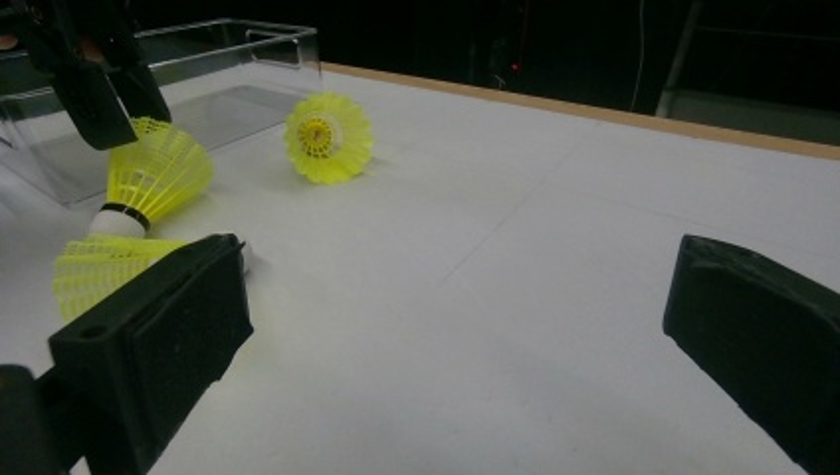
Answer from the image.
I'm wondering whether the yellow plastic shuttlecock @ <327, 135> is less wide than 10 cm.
Yes
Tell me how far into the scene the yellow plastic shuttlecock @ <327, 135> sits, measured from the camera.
33.0 cm
